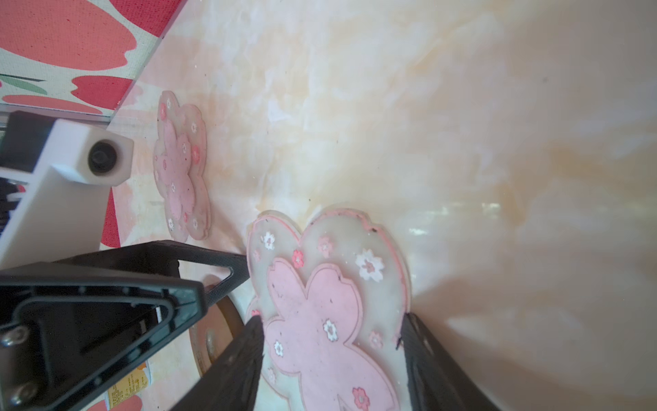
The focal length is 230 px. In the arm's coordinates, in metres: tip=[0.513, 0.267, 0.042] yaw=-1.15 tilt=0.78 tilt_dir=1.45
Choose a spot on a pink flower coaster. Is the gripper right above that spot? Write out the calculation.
Pink flower coaster: pixel (320, 284)
Spot straight below the gripper: (359, 303)
Gap right in the picture ≈ -0.026 m
Gap up in the picture ≈ 0.002 m
Picture right, in the arm's axes = (cos(yaw), sin(yaw)) = (cos(-1.15), sin(-1.15)) = (0.408, -0.913)
Picture up, in the arm's axes = (-sin(yaw), cos(yaw)) = (0.913, 0.408)
Move = gap right * picture right + gap up * picture up = -0.026 * (0.408, -0.913) + 0.002 * (0.913, 0.408) = (-0.009, 0.025) m
Target = tip + move = (0.513, 0.267) + (-0.009, 0.025) = (0.504, 0.292) m
Length of the move = sqrt((-0.009)^2 + 0.025^2) = 0.027 m
Lined up (within 0.02 m)? 0.027 >= 0.02, so no
